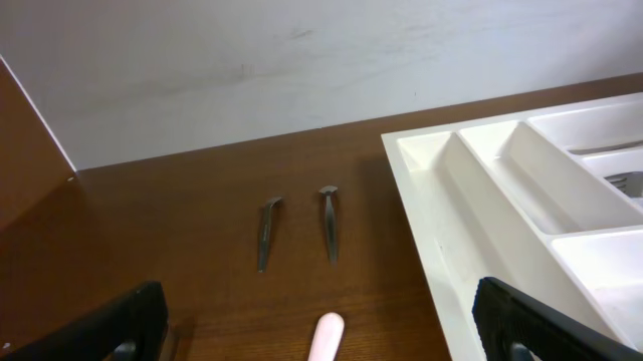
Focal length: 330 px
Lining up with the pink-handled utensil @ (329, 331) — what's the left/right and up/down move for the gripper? Right: 0.005 m, down: 0.147 m.
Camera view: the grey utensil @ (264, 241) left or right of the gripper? Left.
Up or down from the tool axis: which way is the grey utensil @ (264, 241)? Down.
